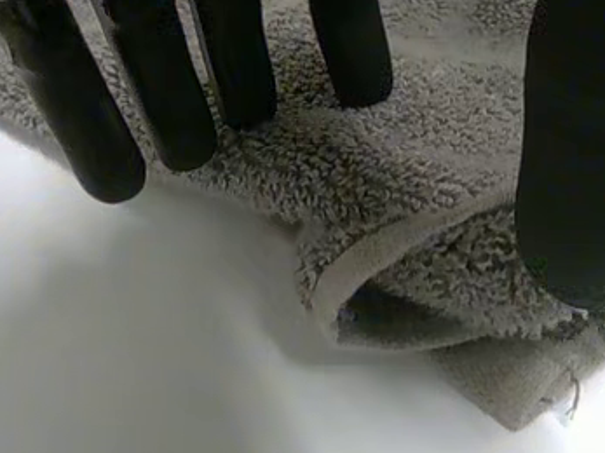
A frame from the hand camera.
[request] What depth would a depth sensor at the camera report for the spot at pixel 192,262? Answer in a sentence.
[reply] Relative to the camera, the spot at pixel 192,262 sits at a depth of 7.3 in.
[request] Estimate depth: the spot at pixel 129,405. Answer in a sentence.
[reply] The range from the camera to the spot at pixel 129,405 is 6.3 in.
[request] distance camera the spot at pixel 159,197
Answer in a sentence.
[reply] From the viewpoint of this photo, the spot at pixel 159,197 is 7.9 in away.
